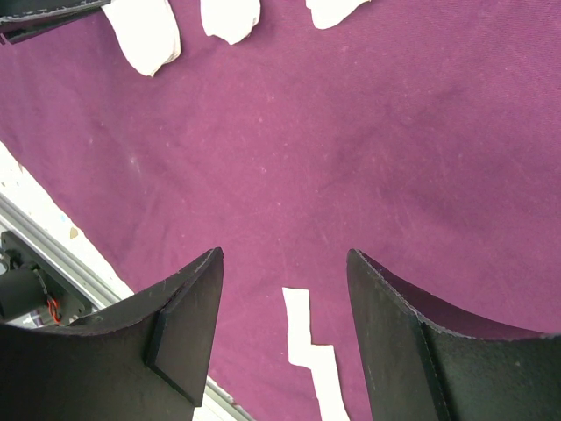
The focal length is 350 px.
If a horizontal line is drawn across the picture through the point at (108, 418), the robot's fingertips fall above it.
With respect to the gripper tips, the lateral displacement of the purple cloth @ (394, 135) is 67 millimetres to the right.
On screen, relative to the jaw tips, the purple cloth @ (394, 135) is higher.
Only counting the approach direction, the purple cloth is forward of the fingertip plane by 92 millimetres.
